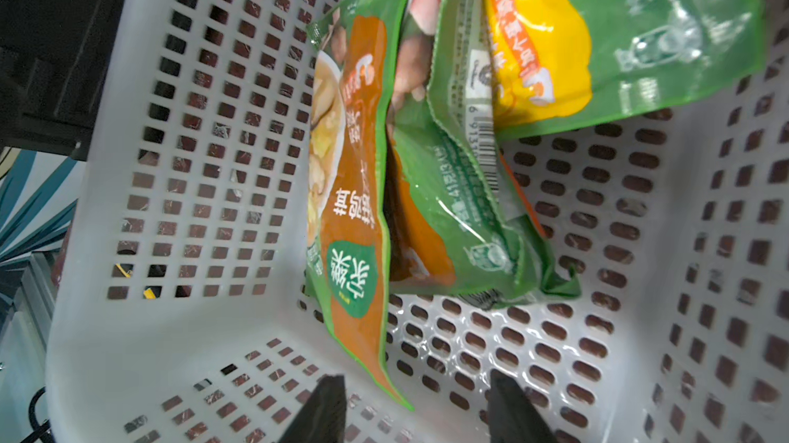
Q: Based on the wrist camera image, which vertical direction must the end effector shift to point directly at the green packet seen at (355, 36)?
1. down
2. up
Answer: 2
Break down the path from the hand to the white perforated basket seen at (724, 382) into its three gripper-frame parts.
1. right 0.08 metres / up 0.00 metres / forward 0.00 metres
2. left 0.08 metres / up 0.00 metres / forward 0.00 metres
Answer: 1
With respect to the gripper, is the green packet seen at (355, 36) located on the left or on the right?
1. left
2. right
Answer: 1
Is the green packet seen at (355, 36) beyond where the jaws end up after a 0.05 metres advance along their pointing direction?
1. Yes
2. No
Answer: 1
